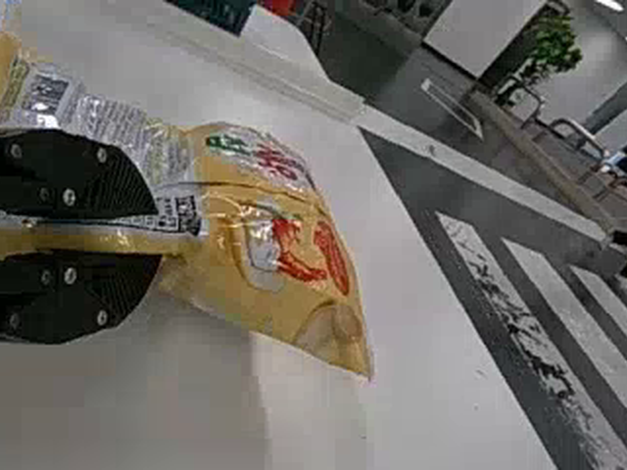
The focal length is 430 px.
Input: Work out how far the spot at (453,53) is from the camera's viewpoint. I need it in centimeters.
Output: 1021.9 cm.
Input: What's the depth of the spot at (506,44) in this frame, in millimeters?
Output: 10299 mm.
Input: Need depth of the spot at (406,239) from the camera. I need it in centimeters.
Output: 51.6 cm.
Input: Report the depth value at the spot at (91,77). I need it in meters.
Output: 0.391 m.
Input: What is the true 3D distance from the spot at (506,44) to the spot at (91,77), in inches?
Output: 465.9 in.
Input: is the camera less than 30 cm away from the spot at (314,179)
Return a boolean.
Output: False
